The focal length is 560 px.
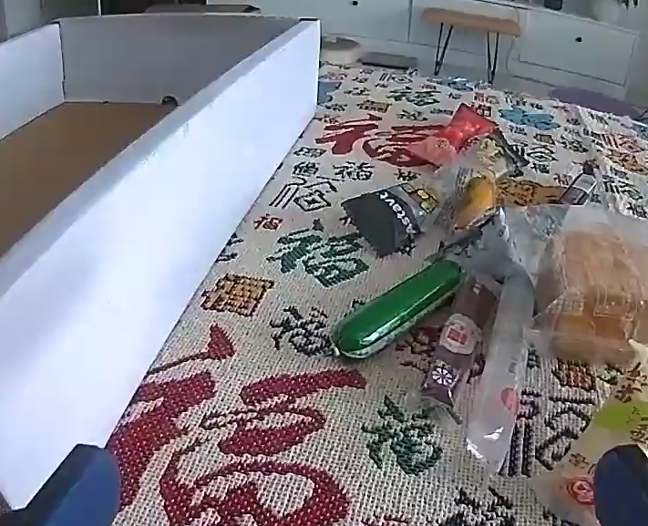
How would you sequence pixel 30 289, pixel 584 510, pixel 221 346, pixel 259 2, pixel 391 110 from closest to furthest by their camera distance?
1. pixel 30 289
2. pixel 584 510
3. pixel 221 346
4. pixel 391 110
5. pixel 259 2

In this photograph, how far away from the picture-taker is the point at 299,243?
14.18 inches

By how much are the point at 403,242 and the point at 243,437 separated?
0.177 meters

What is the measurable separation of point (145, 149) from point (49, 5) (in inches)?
181.08

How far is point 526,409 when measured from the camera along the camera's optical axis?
0.819 feet

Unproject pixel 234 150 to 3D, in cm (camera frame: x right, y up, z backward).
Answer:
(-5.5, 6.9, -33.9)

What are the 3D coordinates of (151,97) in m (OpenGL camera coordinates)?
(-0.187, 0.179, -0.570)

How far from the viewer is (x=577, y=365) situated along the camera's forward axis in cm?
27.4

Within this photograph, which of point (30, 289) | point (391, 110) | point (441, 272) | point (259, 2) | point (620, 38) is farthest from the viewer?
point (259, 2)

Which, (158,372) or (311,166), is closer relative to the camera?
(158,372)

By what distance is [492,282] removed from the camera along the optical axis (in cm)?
30.8

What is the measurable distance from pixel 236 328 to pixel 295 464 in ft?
0.300

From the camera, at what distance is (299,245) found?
1.182 feet

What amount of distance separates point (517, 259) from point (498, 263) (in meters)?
0.011

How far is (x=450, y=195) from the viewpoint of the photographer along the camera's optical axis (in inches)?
15.19

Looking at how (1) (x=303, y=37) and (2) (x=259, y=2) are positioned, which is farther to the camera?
(2) (x=259, y=2)

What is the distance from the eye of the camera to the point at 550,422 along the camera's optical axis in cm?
24.2

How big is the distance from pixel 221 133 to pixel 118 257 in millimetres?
117

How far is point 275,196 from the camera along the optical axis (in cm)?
41.4

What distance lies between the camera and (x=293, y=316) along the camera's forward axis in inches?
11.83

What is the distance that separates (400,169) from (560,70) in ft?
8.551

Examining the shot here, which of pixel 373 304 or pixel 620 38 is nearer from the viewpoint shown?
pixel 373 304

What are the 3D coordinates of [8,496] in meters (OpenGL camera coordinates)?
(-0.105, -0.075, -0.152)
